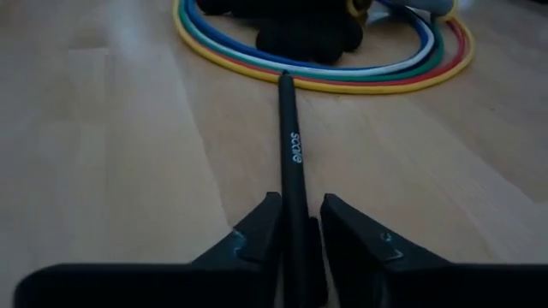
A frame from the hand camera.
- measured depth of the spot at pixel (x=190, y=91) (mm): 142
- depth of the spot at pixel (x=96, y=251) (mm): 80
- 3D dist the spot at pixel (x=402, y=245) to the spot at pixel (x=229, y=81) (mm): 121
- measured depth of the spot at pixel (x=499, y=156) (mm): 132
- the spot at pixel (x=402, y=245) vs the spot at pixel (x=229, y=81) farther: spot at pixel (x=229, y=81)
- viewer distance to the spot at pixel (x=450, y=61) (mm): 197
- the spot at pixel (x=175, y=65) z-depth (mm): 158
